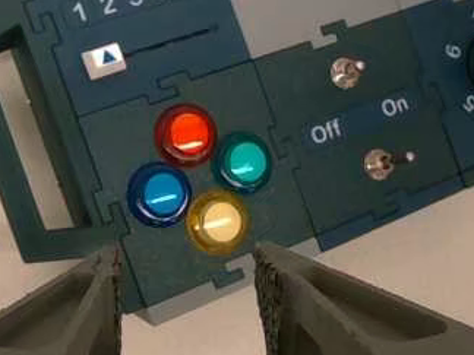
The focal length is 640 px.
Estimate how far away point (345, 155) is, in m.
0.349
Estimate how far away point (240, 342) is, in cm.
39.9
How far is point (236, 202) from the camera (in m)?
0.327
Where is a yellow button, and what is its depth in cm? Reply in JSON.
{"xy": [215, 224], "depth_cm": 31.8}
